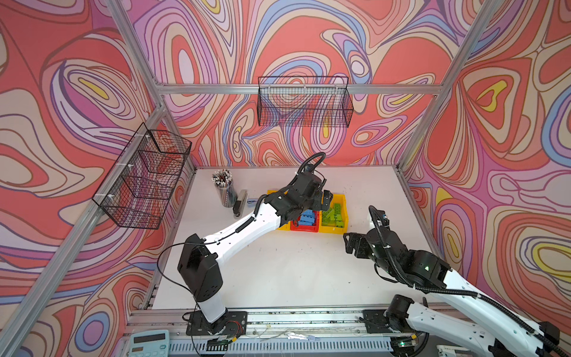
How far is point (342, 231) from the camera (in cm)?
94.5
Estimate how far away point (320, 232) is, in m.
0.946
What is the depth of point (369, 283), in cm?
83.6
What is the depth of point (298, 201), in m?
0.593
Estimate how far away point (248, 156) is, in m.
1.233
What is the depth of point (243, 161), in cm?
125.5
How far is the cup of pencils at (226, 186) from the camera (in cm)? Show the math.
Edge pixels: (218, 170), (234, 203)
Actual size ≈ 17.6 cm
Size in pixels = √((234 − 218)² + (203 − 170)²) = 37 px
Focal length ≈ 220 px
Depth = focal length × actual size ÷ size in pixels = 220 × 17.6 ÷ 37 = 104.6 cm
